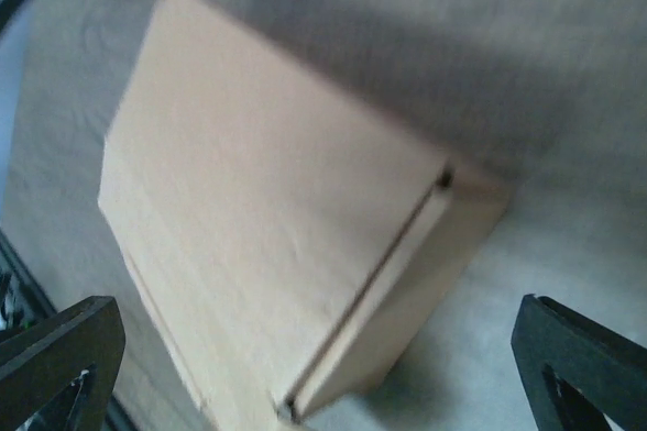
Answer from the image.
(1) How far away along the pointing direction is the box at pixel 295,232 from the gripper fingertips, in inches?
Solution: 1.7
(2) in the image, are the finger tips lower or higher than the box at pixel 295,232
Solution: lower
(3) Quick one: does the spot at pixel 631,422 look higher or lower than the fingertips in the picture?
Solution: lower
